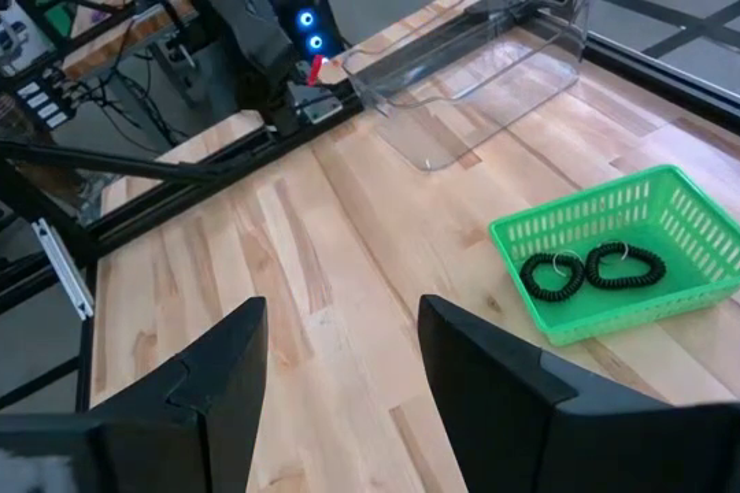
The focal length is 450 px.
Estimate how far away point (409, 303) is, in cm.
44.1
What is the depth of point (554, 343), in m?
0.345
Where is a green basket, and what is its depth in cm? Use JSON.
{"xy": [650, 211], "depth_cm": 38.6}
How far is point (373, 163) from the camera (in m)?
0.586
